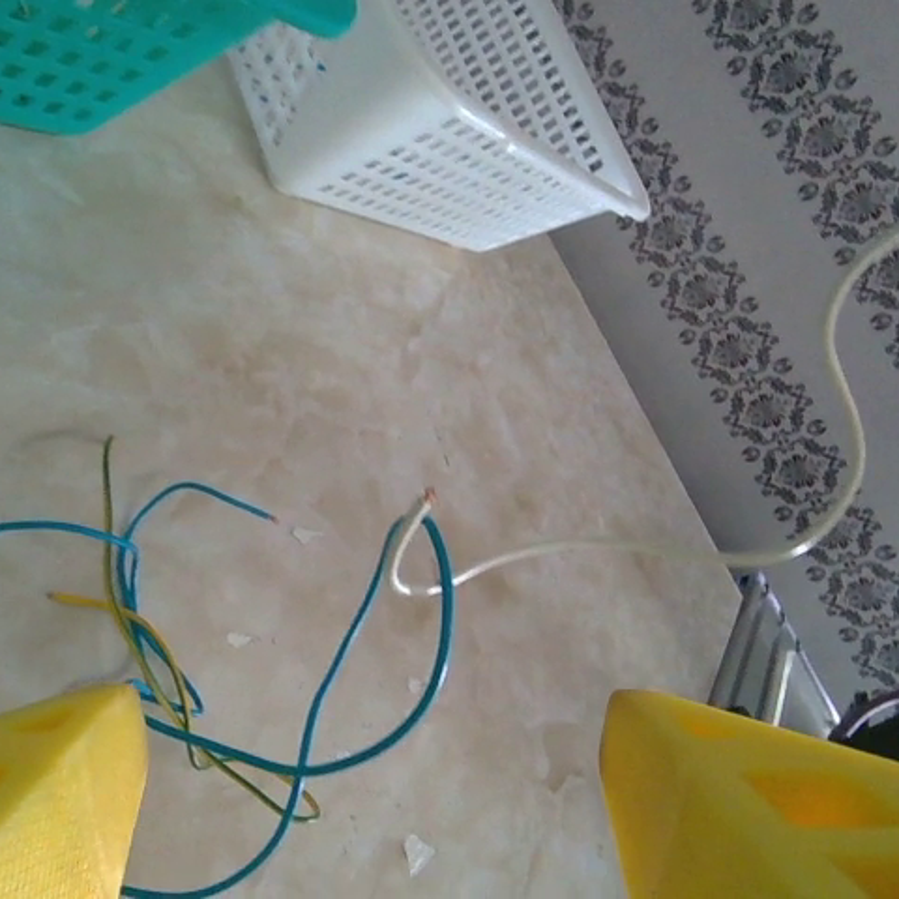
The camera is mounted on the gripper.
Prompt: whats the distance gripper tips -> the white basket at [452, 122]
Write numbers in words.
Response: Twenty-five centimetres.

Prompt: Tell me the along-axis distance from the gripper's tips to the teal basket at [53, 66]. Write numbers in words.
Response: Seventeen centimetres.

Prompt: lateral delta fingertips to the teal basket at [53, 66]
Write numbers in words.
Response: Left: nine centimetres.

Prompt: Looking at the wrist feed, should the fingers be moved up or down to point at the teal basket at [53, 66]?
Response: Up.

